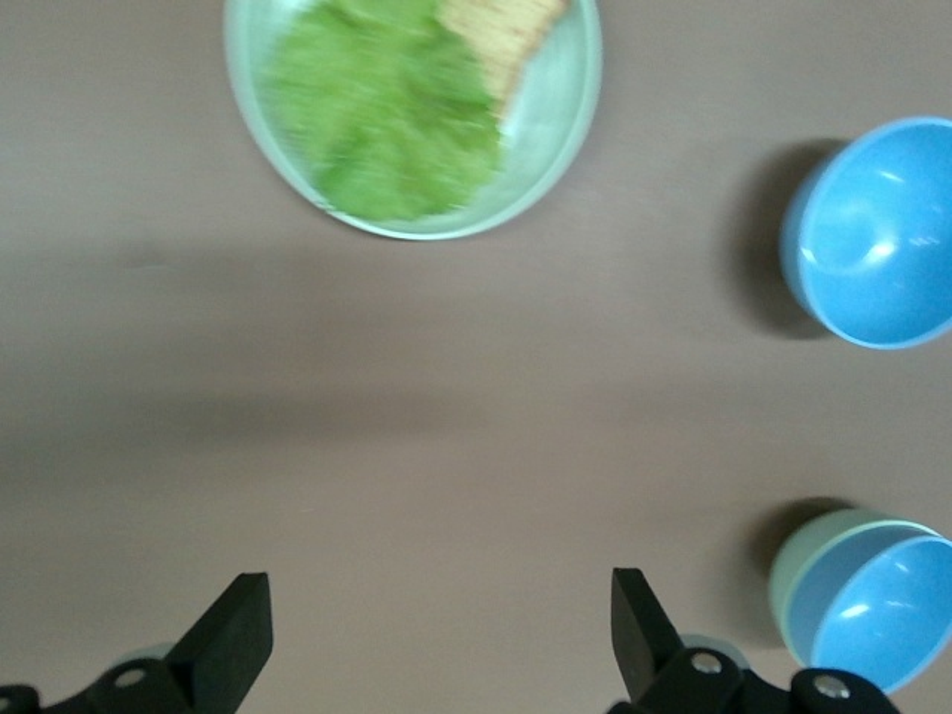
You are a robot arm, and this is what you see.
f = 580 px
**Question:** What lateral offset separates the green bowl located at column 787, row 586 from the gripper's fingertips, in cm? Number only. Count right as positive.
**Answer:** 22.5

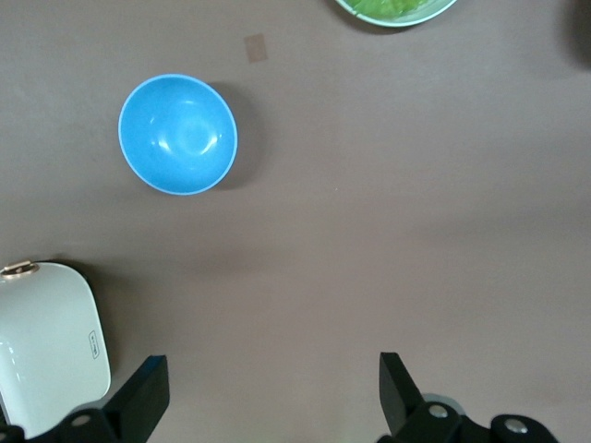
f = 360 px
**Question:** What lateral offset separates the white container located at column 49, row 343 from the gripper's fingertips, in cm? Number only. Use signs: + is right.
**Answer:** -28.3

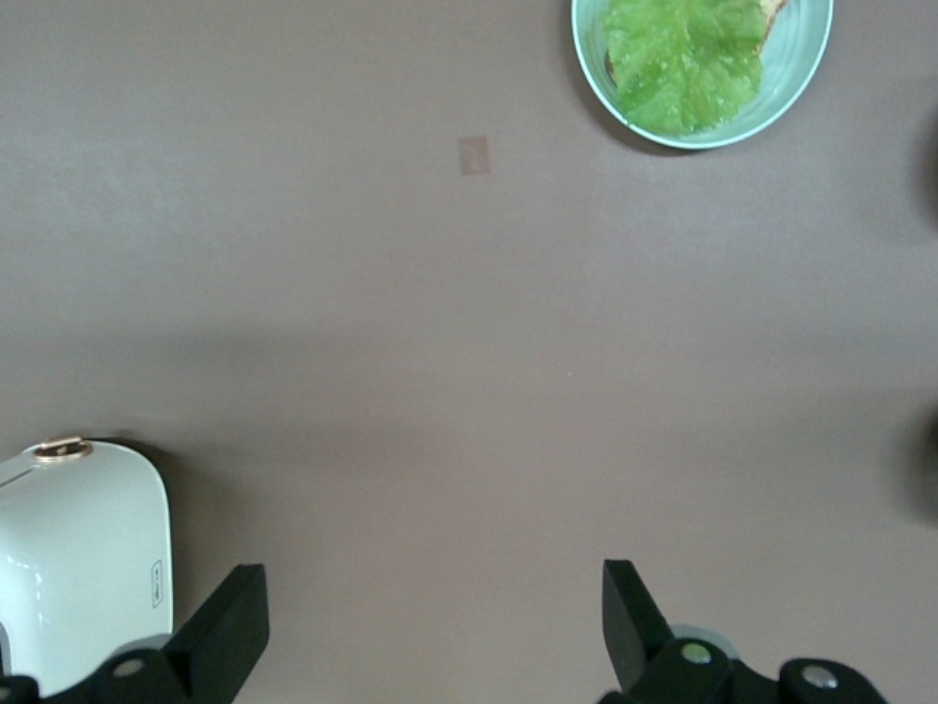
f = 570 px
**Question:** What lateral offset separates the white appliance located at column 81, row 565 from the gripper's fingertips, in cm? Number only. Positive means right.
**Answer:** -26.8

